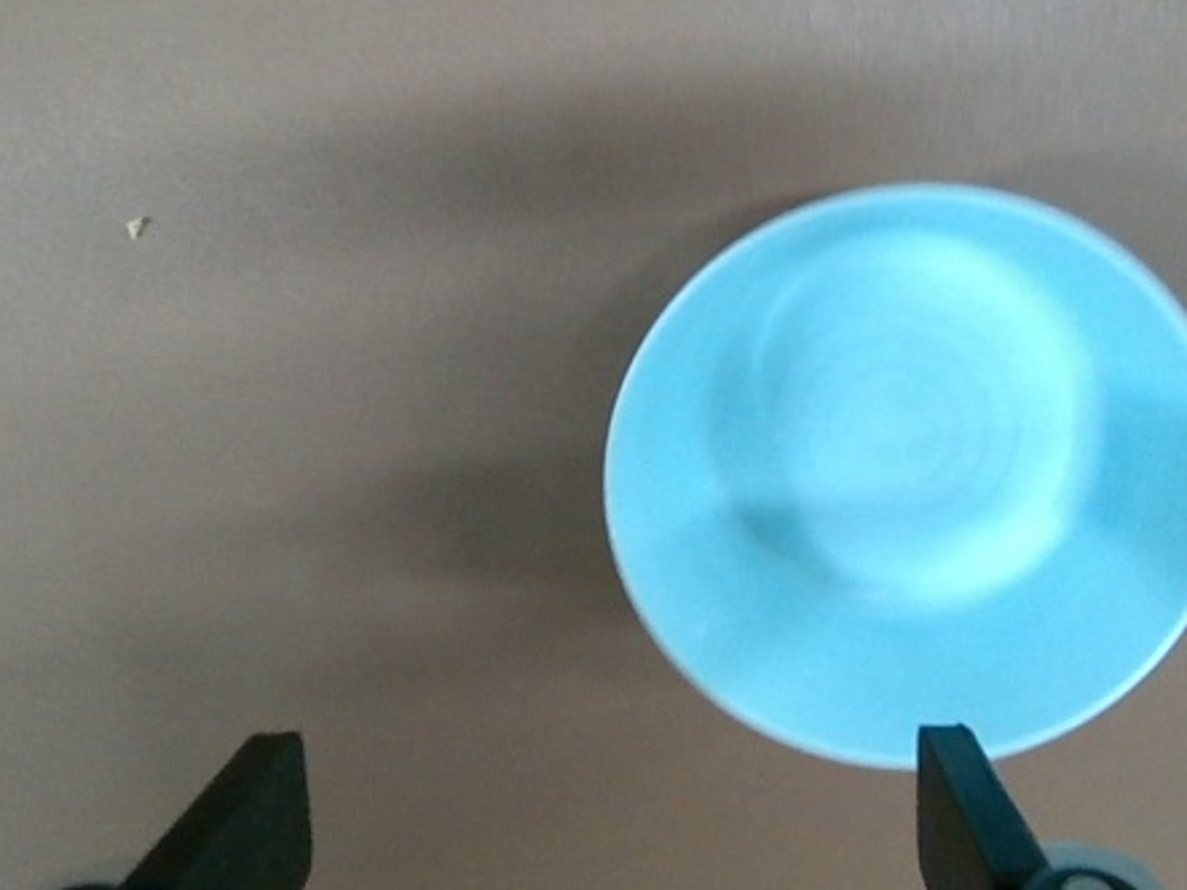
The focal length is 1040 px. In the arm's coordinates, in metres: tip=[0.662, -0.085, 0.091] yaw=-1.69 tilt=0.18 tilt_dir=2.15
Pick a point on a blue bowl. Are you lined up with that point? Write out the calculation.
Blue bowl: at (923, 449)
Going straight down, the gripper lands at: (680, 549)
Gap right in the image ≈ 0.057 m
Gap up in the image ≈ 0.020 m
Image right, in the arm's axes = (cos(yaw), sin(yaw)) = (cos(-1.69), sin(-1.69)) = (-0.119, -0.993)
Image up, in the arm's axes = (-sin(yaw), cos(yaw)) = (0.993, -0.119)
Move = gap right * image right + gap up * image up = 0.057 * (-0.119, -0.993) + 0.020 * (0.993, -0.119) = (0.013, -0.059) m
Goal = tip + move = (0.662, -0.085) + (0.013, -0.059) = (0.675, -0.144) m
Length of the move = sqrt(0.013^2 + (-0.059)^2) = 0.060 m
Lined up (within 0.02 m)? 0.060 >= 0.02, so no
